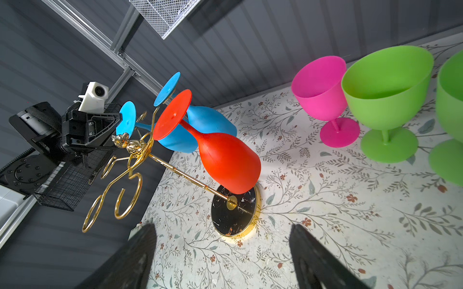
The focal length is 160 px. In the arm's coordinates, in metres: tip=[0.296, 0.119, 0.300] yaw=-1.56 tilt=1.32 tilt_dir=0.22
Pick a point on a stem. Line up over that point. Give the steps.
Stem: pixel (335, 124)
Spot straight below the gripper: (333, 281)
Gap right in the picture ~ 0.118 m
Gap up in the picture ~ 0.235 m
Picture right, in the arm's axes = (cos(yaw), sin(yaw)) = (cos(-1.56), sin(-1.56)) = (0.011, -1.000)
Picture up, in the arm's axes = (-sin(yaw), cos(yaw)) = (1.000, 0.011)
Move = gap right * picture right + gap up * picture up = 0.118 * (0.011, -1.000) + 0.235 * (1.000, 0.011) = (0.236, -0.115) m
New position = tip + move = (0.296, 0.119) + (0.236, -0.115) = (0.532, 0.004) m
Length of the move = sqrt(0.236**2 + (-0.115)**2) = 0.263 m
Lined up already (within 0.02 m)? 0.263 >= 0.02, so no
